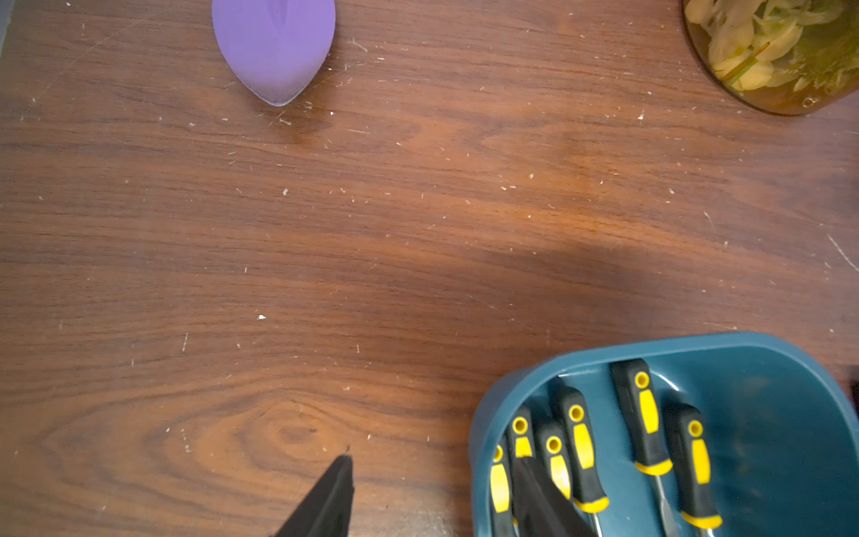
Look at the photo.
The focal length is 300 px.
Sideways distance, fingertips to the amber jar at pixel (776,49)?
Maybe 8.6 inches right.
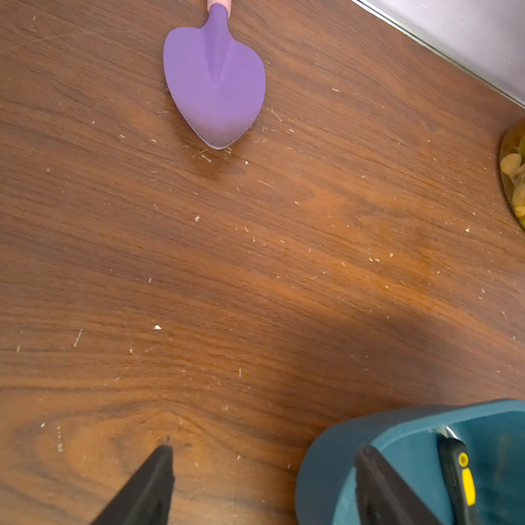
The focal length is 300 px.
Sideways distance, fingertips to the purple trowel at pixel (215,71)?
Maybe 1.3 inches left.
